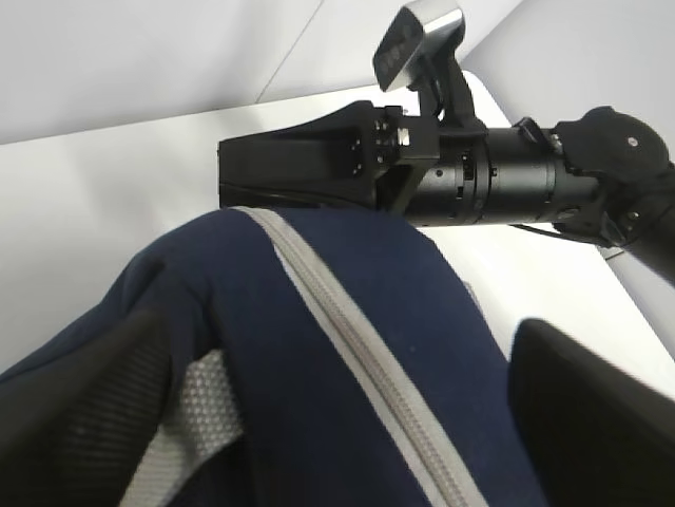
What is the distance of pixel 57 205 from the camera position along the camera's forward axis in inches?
13.76

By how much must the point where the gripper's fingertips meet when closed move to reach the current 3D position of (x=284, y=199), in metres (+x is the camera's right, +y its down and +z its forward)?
(-0.024, -0.047, 0.093)

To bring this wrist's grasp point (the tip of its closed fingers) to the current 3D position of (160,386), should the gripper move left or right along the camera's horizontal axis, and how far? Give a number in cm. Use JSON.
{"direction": "left", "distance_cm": 3.9}

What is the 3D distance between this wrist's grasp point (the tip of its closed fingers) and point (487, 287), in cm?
45.9

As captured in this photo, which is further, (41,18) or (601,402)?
(41,18)

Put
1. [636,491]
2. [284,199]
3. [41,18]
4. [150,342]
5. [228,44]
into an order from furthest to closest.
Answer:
[228,44] → [41,18] → [284,199] → [150,342] → [636,491]

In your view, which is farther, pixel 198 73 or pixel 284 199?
pixel 198 73

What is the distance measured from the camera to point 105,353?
0.303 feet

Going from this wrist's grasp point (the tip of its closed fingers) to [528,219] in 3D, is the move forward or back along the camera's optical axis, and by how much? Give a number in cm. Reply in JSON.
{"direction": "forward", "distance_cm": 14.2}

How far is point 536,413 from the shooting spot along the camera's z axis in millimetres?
103

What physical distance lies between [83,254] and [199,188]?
10.6 centimetres

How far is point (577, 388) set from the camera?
0.293ft

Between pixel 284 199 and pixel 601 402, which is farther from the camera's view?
pixel 284 199

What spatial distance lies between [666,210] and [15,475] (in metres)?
0.278

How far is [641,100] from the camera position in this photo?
24.90 inches

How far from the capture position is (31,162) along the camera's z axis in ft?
1.160

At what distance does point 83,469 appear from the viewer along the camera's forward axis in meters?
0.078

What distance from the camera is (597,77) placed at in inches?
25.99

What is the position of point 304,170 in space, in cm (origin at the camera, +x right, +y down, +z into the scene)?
(-1.4, -2.7, 21.3)

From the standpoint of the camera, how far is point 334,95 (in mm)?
574

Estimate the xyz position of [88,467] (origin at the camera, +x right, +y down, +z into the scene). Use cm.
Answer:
(-3.8, 3.5, 7.9)

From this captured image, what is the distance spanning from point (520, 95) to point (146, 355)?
73.6 cm

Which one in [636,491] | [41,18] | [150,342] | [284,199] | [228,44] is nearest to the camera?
[636,491]

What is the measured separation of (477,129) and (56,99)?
0.930 feet

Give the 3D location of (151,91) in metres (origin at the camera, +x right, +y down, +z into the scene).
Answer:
(-0.144, -0.113, 0.406)

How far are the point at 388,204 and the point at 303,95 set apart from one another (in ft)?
1.176

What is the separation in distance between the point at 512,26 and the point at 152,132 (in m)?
0.533
